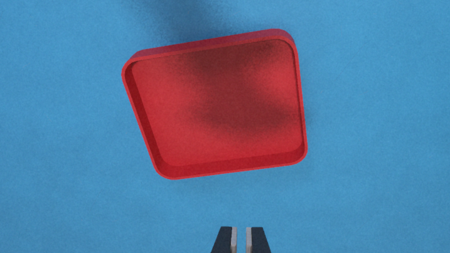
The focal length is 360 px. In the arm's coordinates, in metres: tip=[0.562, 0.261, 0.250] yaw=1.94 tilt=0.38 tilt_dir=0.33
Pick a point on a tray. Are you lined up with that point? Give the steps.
Tray: at (219, 104)
Where the gripper would land: (250, 40)
Offset right in the picture ≈ -0.036 m
Offset up in the picture ≈ -0.089 m
Picture right, in the arm's axes = (cos(yaw), sin(yaw)) = (cos(1.94), sin(1.94)) = (-0.361, 0.933)
Picture up, in the arm's axes = (-sin(yaw), cos(yaw)) = (-0.933, -0.361)
Move = offset right * picture right + offset up * picture up = -0.036 * (-0.361, 0.933) + (-0.089) * (-0.933, -0.361) = (0.096, -0.001) m
New position = tip + move = (0.562, 0.261) + (0.096, -0.001) = (0.658, 0.260) m
Length of the move = sqrt(0.096^2 + (-0.001)^2) = 0.096 m
Lined up (within 0.02 m)? 0.096 >= 0.02, so no
